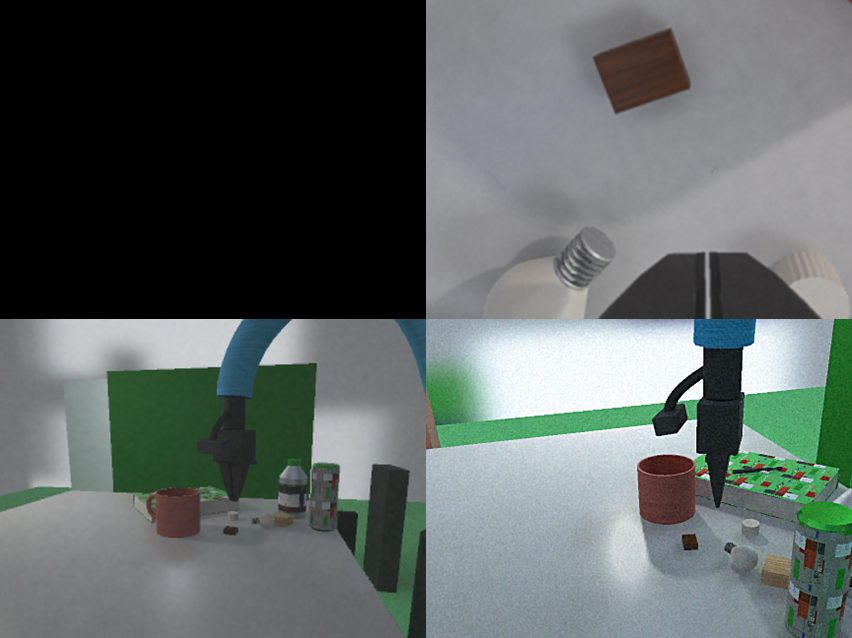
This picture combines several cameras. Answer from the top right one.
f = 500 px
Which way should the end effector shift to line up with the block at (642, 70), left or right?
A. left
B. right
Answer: A. left
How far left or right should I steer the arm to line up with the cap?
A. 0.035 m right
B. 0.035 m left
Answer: A. 0.035 m right
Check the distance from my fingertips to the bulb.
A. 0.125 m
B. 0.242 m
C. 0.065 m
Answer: C. 0.065 m
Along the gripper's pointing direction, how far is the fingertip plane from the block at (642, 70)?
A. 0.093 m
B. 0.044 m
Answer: B. 0.044 m
